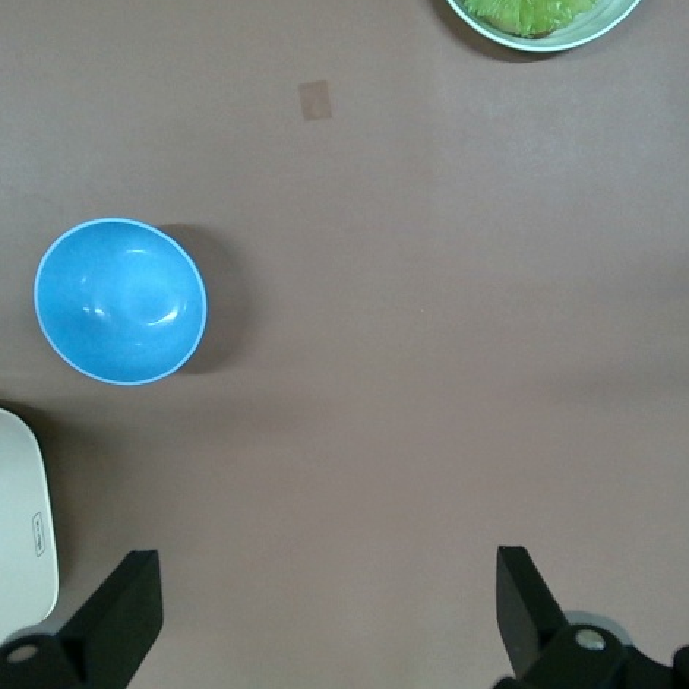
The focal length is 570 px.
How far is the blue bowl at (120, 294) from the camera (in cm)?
45.6
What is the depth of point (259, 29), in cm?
45.6
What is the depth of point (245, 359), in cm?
51.9
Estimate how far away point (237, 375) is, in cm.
52.2
